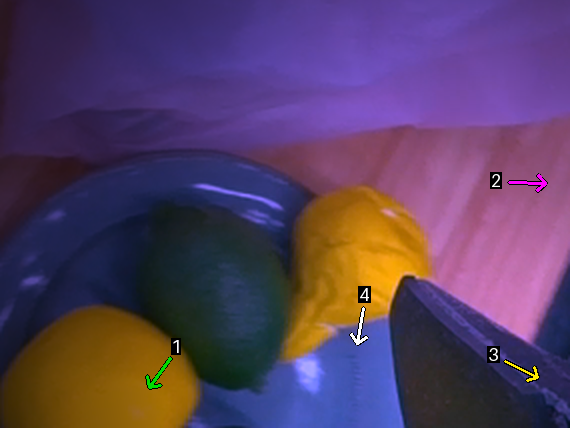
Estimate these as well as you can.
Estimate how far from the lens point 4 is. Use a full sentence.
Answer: From where the picture was taken, point 4 is about 44.2 cm away.
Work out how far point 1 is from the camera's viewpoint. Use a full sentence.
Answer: From the lens, point 1 is about 33.3 cm away.
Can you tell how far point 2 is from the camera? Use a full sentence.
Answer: The distance between the lens and point 2 is 52.2 cm.
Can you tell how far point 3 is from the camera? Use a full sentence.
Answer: From where the picture was taken, point 3 is about 10.7 cm away.
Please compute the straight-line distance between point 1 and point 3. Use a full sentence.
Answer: Measured in 3D, the distance from point 1 to point 3 is 24.5 cm.
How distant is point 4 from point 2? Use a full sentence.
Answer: The distance from point 2 to point 4 is 16.2 cm.
